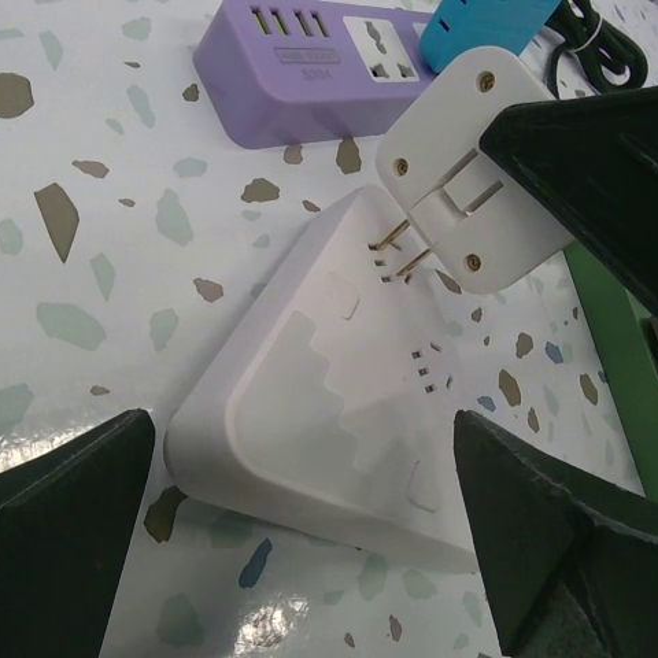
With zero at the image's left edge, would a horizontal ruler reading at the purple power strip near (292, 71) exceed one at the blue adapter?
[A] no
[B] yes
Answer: [A]
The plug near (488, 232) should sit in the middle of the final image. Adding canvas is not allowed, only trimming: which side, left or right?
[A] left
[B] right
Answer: [A]
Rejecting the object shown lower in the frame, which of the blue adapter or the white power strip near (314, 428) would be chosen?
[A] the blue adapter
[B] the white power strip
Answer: [A]
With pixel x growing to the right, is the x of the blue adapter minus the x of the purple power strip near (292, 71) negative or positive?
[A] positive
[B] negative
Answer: [A]
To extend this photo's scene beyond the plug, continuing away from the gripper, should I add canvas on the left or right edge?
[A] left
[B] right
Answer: [B]
